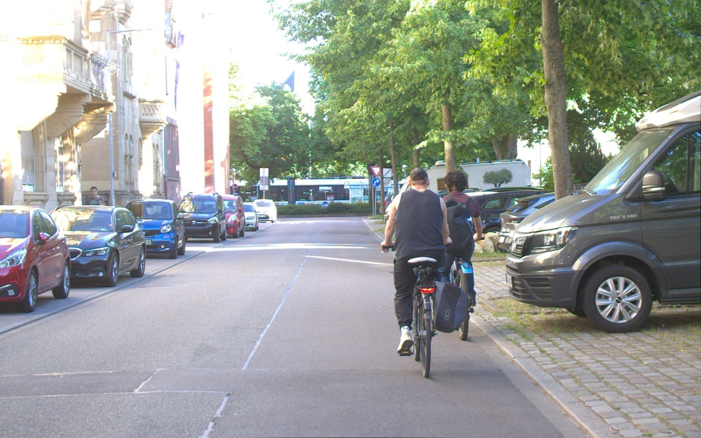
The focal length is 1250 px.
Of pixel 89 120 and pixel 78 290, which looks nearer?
pixel 78 290

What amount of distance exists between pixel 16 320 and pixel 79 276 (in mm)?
3404

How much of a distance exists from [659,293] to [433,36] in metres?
14.5

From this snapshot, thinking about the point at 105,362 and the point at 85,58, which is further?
the point at 85,58

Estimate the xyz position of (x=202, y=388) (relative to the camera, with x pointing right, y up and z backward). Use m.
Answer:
(-1.16, -1.37, -9.90)

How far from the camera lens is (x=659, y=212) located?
12.7m

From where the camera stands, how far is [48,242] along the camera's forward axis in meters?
17.9

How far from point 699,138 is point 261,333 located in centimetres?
522

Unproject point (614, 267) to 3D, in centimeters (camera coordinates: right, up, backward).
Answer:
(280, -56, -1314)

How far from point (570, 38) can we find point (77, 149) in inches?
888

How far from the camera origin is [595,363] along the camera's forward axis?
35.7ft

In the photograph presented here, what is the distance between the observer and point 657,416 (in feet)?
27.8

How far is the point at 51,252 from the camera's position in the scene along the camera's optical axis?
58.3ft

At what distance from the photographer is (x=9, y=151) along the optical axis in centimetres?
2906

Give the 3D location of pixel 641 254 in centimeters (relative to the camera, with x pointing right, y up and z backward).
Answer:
(299, -41, -1276)

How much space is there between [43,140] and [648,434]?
26.5 metres

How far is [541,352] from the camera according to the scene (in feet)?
38.9

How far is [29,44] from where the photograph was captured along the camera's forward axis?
2975 cm

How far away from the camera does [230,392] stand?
966 centimetres

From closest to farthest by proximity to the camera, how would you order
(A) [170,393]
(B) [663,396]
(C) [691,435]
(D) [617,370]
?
1. (C) [691,435]
2. (B) [663,396]
3. (A) [170,393]
4. (D) [617,370]

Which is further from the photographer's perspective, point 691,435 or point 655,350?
point 655,350

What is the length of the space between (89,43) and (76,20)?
6.84 feet

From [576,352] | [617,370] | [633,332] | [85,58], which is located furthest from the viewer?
[85,58]
